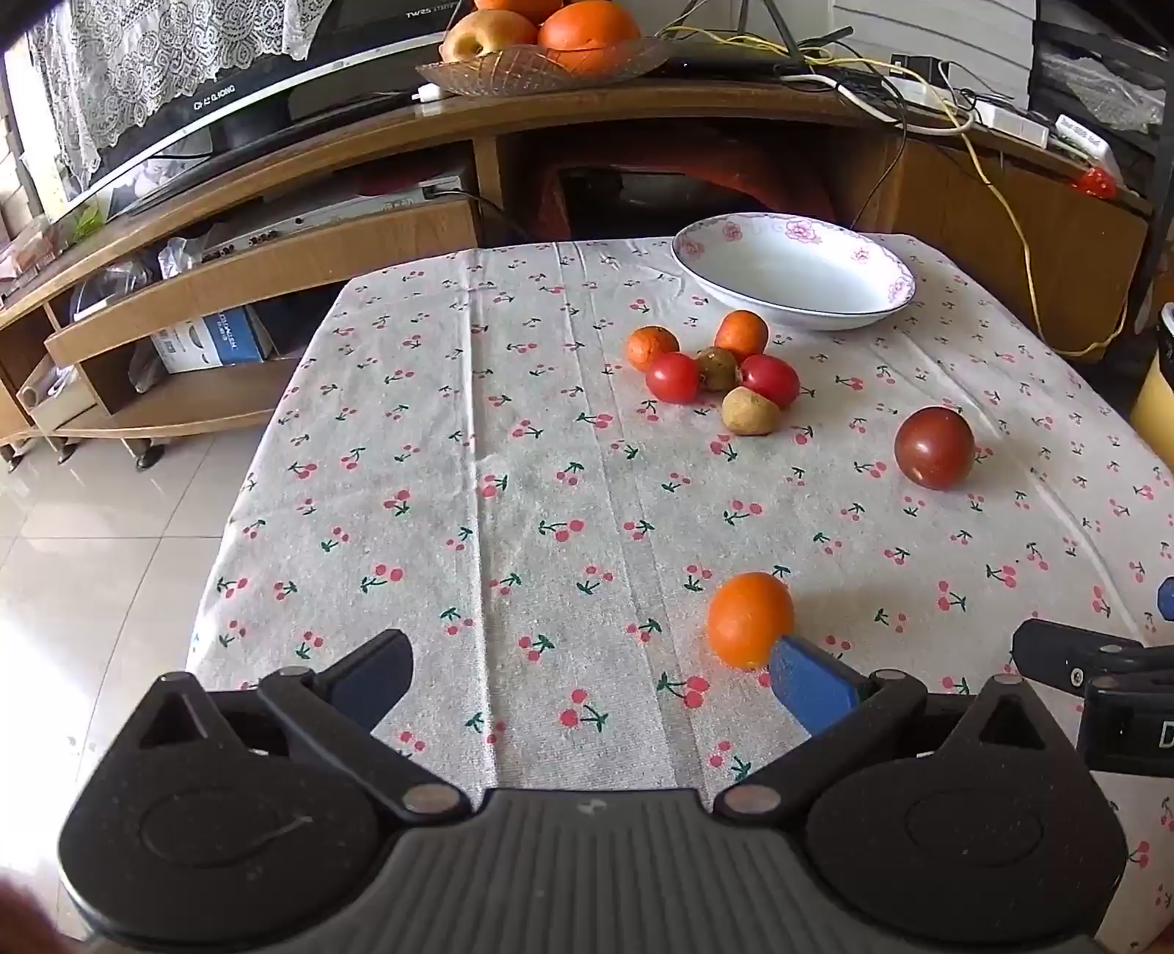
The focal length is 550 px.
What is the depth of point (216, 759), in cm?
5.6
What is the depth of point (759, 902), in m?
0.042
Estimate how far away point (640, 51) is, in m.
0.336
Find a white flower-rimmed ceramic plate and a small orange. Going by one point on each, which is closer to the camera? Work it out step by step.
White flower-rimmed ceramic plate: pixel (805, 273), depth ≈ 38.7 cm
Small orange: pixel (752, 610), depth ≈ 17.6 cm
Depths: 17.6 < 38.7
Closer: small orange
